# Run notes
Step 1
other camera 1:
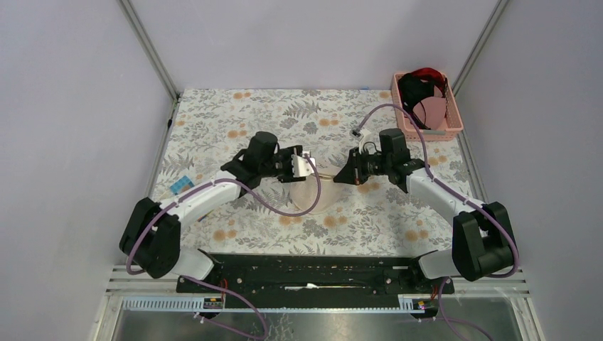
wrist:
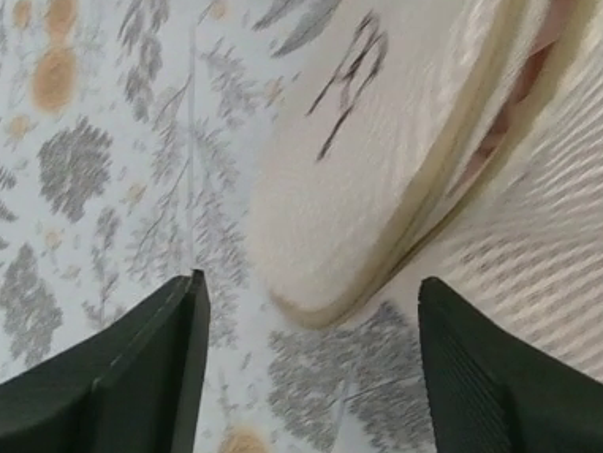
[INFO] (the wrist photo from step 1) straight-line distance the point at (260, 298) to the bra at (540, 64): 22.0 centimetres.
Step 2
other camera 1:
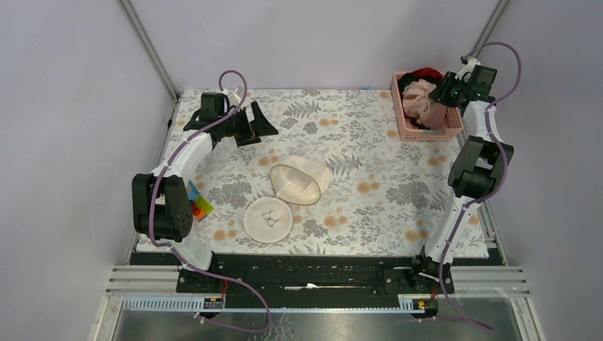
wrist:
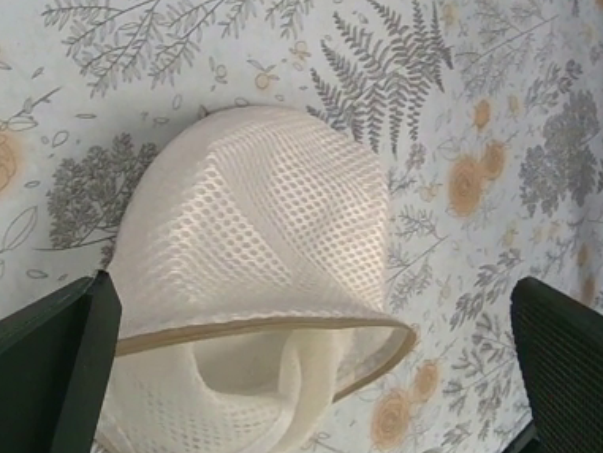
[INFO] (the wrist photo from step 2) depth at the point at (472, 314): 51.5 centimetres.
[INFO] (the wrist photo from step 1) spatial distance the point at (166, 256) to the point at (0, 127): 16.5 centimetres.
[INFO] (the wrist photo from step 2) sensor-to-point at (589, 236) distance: 64.5 centimetres.
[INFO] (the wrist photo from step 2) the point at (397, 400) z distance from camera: 46.3 centimetres.
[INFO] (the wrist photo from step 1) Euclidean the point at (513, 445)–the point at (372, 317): 21.3 centimetres.
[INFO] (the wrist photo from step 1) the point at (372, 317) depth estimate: 29.5 centimetres.
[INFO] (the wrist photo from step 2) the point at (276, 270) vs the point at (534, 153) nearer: The point at (276, 270).
